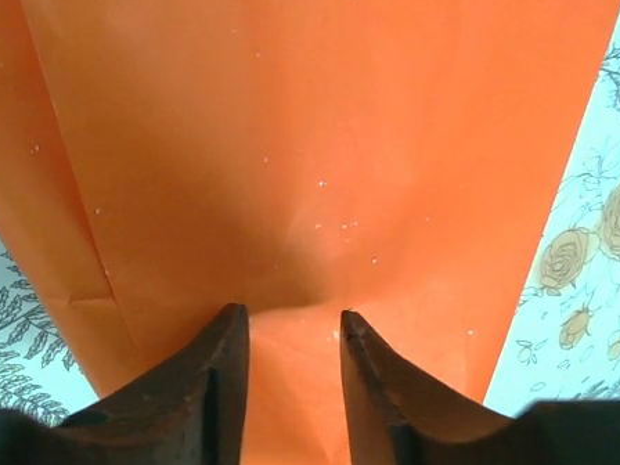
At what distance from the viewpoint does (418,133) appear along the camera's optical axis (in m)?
0.161

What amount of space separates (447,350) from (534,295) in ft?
0.180

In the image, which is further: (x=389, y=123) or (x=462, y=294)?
(x=462, y=294)

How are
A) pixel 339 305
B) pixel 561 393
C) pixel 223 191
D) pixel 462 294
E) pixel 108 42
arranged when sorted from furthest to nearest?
pixel 561 393 → pixel 462 294 → pixel 339 305 → pixel 223 191 → pixel 108 42

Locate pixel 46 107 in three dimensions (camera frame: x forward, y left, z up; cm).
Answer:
(12.0, 5.9, 2.8)

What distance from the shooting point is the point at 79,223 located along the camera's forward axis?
13.0 cm

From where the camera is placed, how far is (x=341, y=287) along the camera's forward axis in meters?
0.164

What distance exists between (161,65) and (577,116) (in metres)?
0.148

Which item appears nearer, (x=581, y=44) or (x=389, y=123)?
(x=389, y=123)

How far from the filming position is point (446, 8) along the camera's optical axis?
0.152m

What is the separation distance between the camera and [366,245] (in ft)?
0.536

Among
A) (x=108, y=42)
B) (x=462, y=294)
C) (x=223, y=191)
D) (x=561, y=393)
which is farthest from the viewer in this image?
(x=561, y=393)

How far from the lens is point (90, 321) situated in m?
0.139

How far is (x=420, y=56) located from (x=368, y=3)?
2.1 centimetres

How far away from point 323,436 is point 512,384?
0.104 meters

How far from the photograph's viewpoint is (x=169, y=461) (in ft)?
0.194

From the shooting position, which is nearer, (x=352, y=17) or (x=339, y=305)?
(x=352, y=17)

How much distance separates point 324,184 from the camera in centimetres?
15.1

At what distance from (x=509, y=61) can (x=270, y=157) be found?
3.25 inches

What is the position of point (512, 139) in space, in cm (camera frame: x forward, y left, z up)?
(18.2, -6.7, 3.1)

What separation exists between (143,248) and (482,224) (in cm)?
11.3

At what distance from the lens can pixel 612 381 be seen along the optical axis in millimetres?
275

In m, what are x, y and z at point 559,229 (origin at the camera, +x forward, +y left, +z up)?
(0.223, -0.101, 0.001)
